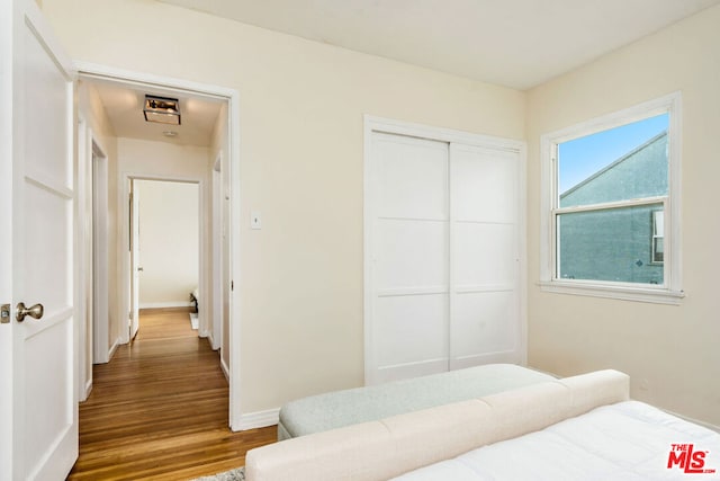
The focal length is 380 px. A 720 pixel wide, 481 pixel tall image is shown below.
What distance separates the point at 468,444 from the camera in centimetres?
127

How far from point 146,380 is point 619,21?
15.1ft

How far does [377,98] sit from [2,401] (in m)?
2.72

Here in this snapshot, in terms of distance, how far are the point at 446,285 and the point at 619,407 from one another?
1.88 metres

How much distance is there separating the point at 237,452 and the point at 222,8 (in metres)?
2.66

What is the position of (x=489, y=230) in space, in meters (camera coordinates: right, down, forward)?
(1.20, -0.09, 3.51)

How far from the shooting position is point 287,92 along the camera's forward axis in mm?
2654

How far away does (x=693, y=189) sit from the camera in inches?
95.6

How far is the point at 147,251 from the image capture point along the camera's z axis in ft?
23.8

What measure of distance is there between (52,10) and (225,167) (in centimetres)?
161

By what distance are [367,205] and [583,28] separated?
190cm

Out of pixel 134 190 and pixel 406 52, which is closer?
pixel 406 52

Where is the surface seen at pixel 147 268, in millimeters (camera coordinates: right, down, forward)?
(-4029, 534, 7238)

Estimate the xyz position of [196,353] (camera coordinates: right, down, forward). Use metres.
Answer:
(-1.85, 1.27, 4.30)

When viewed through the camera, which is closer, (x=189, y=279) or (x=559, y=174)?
(x=559, y=174)

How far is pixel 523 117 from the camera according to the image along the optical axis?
3.64 metres

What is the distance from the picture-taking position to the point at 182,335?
5.17m

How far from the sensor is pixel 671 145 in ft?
8.38

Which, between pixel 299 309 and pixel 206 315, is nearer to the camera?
pixel 299 309

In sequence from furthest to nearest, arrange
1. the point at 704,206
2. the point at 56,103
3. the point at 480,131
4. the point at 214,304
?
1. the point at 214,304
2. the point at 480,131
3. the point at 704,206
4. the point at 56,103

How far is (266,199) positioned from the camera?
8.45 ft

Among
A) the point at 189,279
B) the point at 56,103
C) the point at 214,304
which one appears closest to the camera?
the point at 56,103

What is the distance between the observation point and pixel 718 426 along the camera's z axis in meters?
2.29
